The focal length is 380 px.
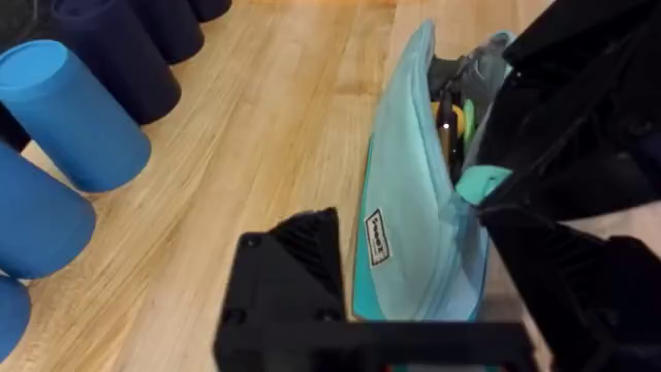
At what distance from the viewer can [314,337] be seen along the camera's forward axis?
0.108 m

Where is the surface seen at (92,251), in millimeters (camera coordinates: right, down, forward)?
(-181, 47, 289)

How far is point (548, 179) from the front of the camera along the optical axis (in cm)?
12.2

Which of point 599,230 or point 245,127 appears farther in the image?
point 245,127

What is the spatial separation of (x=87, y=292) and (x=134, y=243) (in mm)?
45

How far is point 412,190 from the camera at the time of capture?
20.1 centimetres

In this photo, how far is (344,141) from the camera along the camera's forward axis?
0.337 m

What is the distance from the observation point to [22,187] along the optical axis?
0.242 meters

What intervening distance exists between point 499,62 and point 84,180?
341 millimetres

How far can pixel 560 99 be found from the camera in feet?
0.433

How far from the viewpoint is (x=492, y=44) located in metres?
0.289

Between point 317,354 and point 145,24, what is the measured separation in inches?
14.92

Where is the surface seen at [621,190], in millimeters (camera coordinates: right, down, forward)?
(84, 0, 107)

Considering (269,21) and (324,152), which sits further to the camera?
(269,21)

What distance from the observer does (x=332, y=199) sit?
304mm

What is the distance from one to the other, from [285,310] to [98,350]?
19.7 cm

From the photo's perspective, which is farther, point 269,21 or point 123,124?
point 269,21

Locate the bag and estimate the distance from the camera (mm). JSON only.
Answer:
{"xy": [414, 216], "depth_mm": 198}
